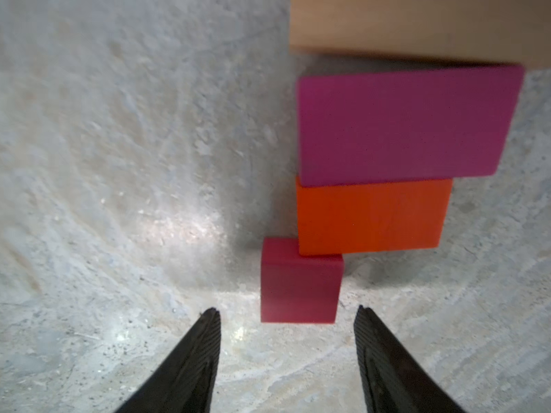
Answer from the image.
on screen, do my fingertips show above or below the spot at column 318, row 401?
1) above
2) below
1
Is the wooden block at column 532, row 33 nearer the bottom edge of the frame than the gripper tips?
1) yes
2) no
2
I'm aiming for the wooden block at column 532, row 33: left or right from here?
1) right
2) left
1
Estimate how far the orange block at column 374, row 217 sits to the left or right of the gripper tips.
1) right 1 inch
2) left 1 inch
1
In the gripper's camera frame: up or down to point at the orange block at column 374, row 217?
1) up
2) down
1
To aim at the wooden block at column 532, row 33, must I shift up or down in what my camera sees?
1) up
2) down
1
